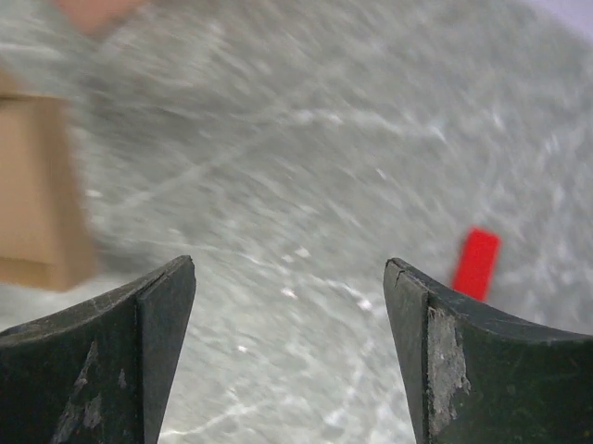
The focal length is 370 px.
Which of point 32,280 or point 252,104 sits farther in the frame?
point 252,104

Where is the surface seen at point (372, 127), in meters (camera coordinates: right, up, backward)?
(0.073, 0.099, -0.390)

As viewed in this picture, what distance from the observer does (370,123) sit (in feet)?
1.284

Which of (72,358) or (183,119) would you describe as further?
(183,119)

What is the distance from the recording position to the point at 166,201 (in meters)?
0.376

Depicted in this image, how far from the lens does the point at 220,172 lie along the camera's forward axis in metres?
0.382

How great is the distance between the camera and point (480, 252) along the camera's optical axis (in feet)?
1.135

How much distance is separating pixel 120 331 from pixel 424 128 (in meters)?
0.370

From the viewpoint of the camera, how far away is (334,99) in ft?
1.308

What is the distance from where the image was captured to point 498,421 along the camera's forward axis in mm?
66

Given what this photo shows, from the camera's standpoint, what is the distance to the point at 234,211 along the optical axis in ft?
1.221

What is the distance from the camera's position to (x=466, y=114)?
39.2 centimetres

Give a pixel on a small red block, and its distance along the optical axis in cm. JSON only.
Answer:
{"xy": [477, 262], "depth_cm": 34.4}

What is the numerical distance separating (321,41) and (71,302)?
38.4 centimetres

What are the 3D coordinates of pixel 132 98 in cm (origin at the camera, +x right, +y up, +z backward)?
(-19.0, 13.5, -40.4)

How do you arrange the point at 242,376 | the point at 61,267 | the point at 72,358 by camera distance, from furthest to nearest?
the point at 242,376 > the point at 61,267 > the point at 72,358

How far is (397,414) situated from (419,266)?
0.137 meters

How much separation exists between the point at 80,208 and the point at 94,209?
132 millimetres
